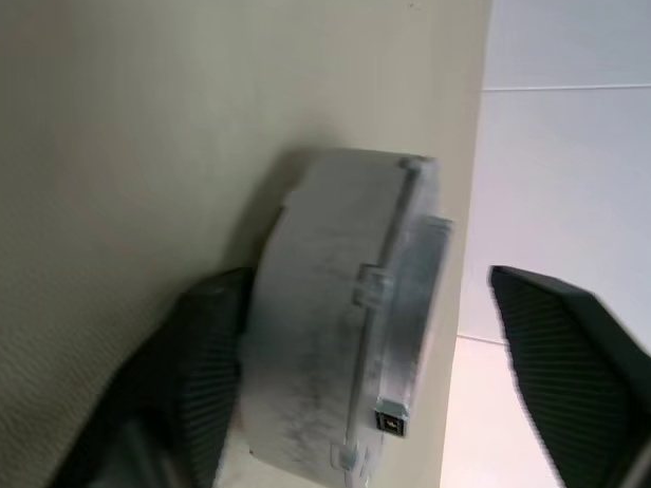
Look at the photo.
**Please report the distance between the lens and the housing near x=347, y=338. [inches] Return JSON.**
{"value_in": 3.2}

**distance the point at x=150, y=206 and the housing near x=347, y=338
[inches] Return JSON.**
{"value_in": 1.7}

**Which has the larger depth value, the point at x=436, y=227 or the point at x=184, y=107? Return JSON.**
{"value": "point at x=436, y=227"}

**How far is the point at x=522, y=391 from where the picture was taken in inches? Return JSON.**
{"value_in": 3.4}

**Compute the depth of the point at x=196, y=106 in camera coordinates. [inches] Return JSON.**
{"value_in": 3.3}

